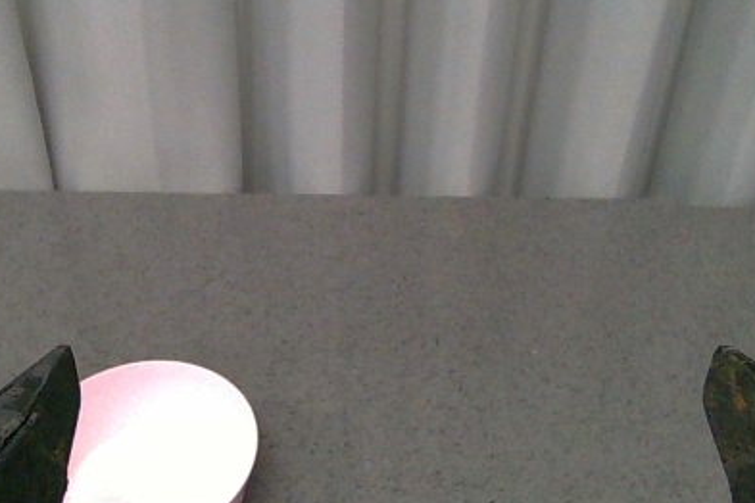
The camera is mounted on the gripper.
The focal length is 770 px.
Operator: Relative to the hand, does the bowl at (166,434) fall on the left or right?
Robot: left
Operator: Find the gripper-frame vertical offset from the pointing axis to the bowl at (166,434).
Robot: down 28.2 cm
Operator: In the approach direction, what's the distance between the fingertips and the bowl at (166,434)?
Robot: approximately 24.5 cm
